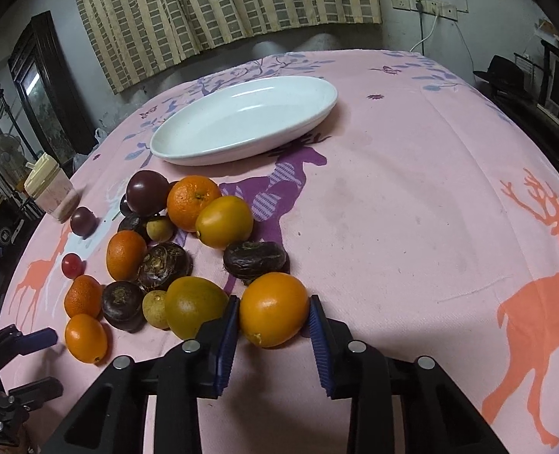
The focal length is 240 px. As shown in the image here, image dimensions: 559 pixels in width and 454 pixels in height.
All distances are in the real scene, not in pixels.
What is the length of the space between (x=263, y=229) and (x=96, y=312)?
0.16 m

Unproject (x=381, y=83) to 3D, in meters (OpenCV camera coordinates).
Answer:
(0.172, -0.245, 0.320)

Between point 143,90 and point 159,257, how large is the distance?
141.4 centimetres

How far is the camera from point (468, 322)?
92 millimetres

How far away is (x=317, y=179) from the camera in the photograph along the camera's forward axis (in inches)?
7.60

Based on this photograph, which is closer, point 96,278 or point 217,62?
point 96,278

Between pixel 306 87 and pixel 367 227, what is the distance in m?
0.27

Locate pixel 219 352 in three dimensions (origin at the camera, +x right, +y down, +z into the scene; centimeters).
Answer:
(-2.1, 4.4, 7.4)

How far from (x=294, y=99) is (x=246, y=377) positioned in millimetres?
341

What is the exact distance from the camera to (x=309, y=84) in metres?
0.31

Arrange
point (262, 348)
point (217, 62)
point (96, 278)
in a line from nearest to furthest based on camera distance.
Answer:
point (262, 348)
point (96, 278)
point (217, 62)

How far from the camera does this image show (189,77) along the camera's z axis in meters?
1.00

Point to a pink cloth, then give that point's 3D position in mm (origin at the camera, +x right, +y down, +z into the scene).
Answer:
(407, 219), at (88, -6, 147)

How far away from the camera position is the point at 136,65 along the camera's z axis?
0.84m

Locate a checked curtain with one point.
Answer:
[227,15]

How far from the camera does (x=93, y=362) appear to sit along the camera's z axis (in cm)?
11.2

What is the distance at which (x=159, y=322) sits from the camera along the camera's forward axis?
0.12m

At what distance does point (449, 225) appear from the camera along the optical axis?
0.440 ft

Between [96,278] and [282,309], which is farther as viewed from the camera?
[96,278]

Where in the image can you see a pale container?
(53, 190)
